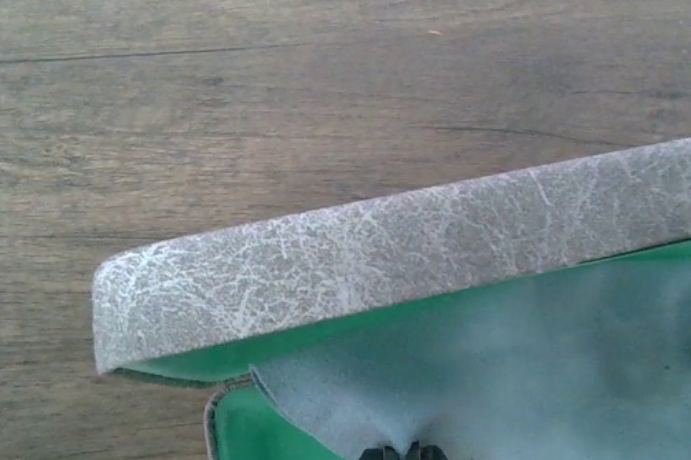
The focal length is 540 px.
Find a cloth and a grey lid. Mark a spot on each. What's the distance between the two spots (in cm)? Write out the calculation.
Cloth: pixel (576, 398), depth: about 12.6 cm
Grey lid: pixel (188, 293), depth: about 7.3 cm
Offset across the image: about 7.5 cm
Depth offset = 12.6 - 7.3 = 5.3 cm
Distance = sqrt(offset across the image^2 + depth offset^2) = sqrt(7.5^2 + 5.3^2) = 9.2 cm
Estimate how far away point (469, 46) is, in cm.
20.5
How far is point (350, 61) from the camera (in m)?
0.20
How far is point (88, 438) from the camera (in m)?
0.14
